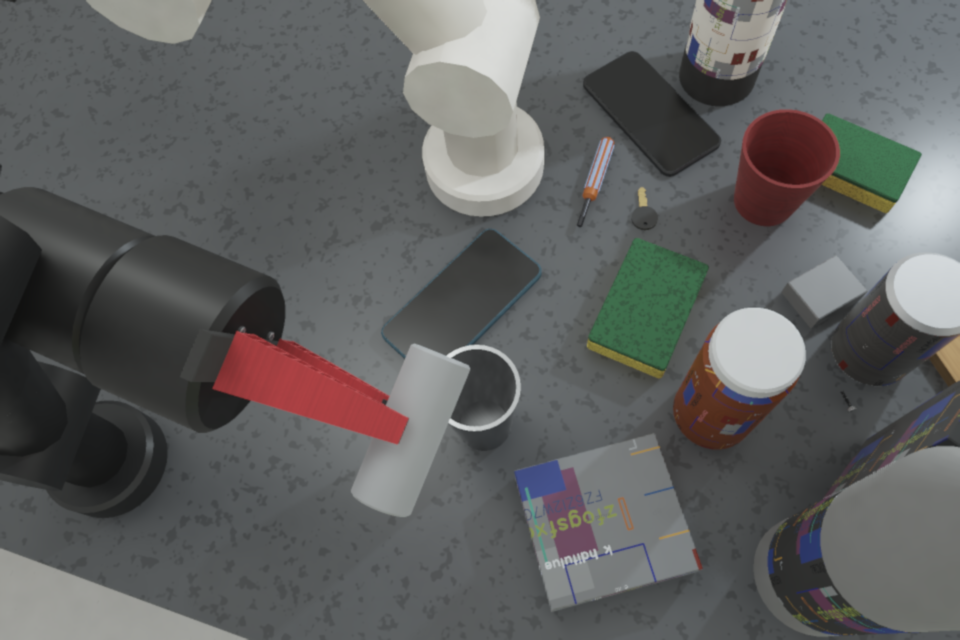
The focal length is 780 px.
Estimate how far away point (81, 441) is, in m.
0.574
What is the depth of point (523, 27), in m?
0.599
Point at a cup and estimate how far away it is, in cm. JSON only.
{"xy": [784, 160], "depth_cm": 71.1}
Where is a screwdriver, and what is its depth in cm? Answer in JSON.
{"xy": [596, 175], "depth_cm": 73.6}
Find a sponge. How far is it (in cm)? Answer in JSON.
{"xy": [870, 165], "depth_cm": 70.7}
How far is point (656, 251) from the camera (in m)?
0.687
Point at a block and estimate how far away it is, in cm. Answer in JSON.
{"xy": [823, 291], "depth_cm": 66.6}
